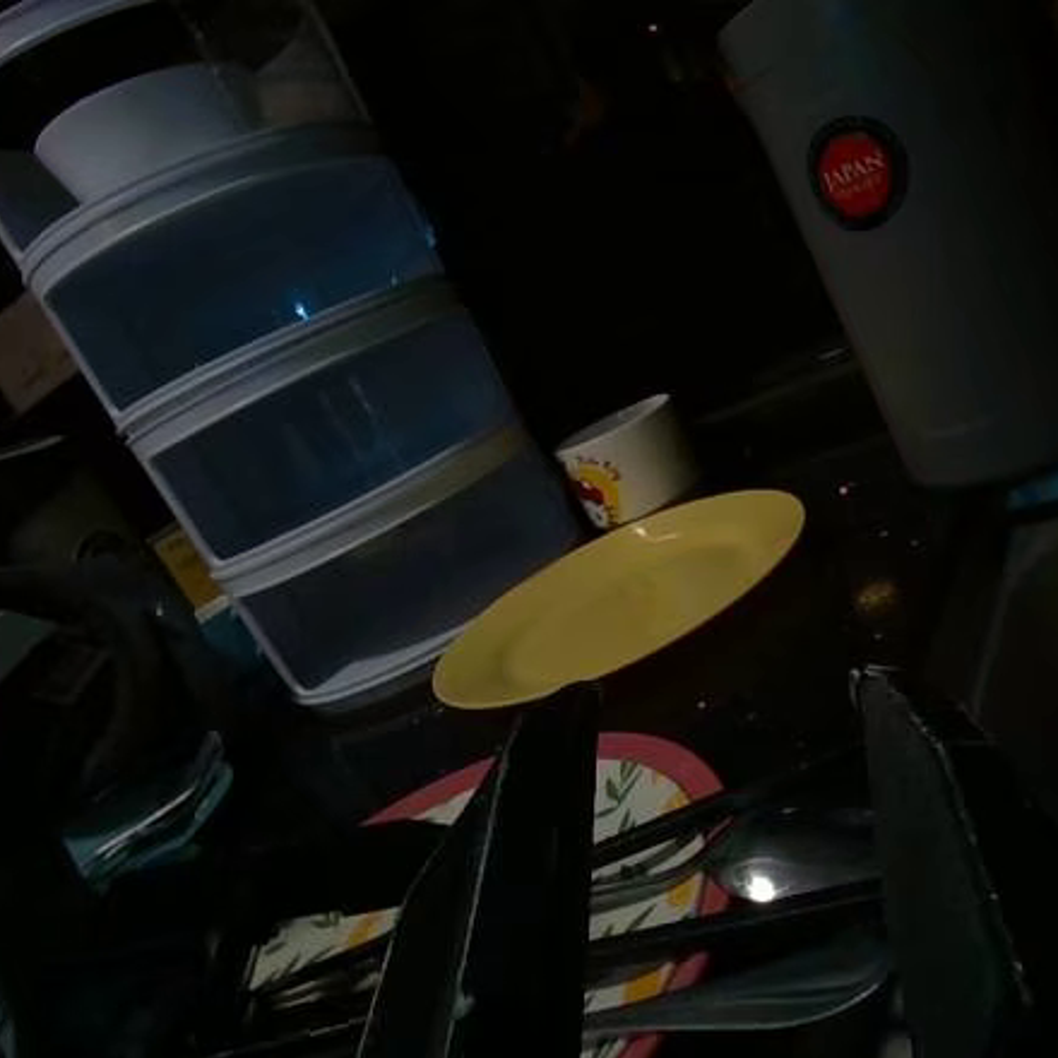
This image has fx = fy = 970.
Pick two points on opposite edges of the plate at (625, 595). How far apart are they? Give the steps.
Physical span ≈ 21.2 cm
Edge pixels: (435, 691), (802, 507)
Span in pixels = √((802 − 435)² + (691 − 507)²) = 411 px
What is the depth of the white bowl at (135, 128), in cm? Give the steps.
Physical span ≈ 12.3 cm
Edge pixels: (48, 167), (252, 76)
Span in pixels = √((252 − 48)² + (167 − 76)²) = 223 px
Distance from the camera = focal length × physical span ÷ span in pixels = 970 × 12.3 ÷ 223 = 53.5 cm
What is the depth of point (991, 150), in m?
0.41
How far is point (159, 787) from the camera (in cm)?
56.8
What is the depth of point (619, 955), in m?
0.24
